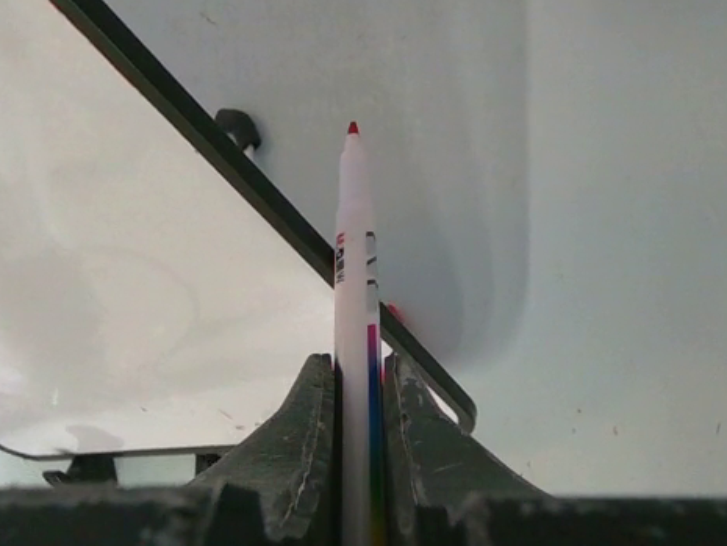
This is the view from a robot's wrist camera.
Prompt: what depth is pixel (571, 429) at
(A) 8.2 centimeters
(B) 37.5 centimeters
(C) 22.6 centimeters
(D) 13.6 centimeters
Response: C

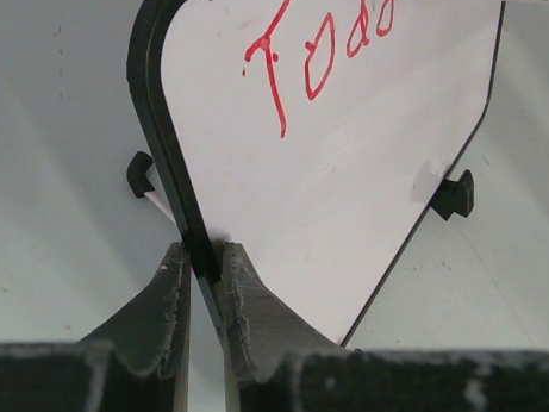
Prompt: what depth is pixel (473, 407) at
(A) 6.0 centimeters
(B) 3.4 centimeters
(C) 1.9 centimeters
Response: B

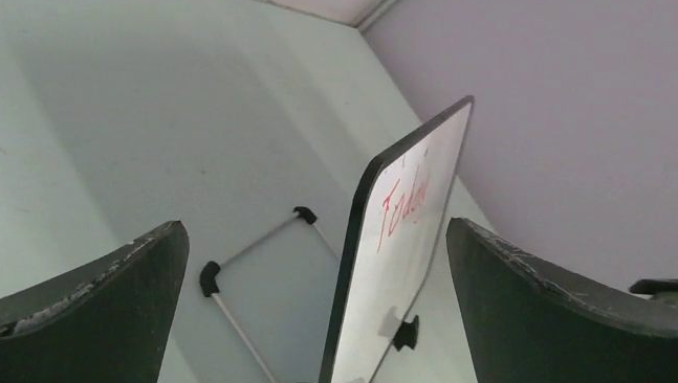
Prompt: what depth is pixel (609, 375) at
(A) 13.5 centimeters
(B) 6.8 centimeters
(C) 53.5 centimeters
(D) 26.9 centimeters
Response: B

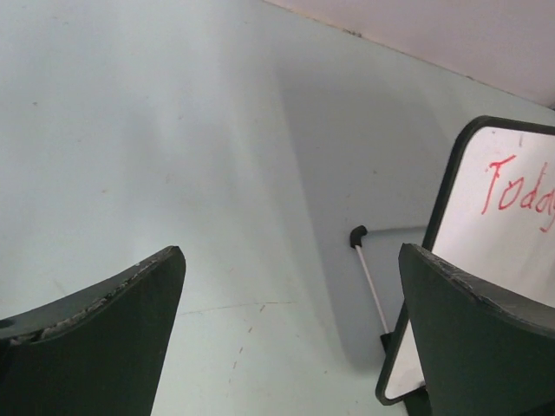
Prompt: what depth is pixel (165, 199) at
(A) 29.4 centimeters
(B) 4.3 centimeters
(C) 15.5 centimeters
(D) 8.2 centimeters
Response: A

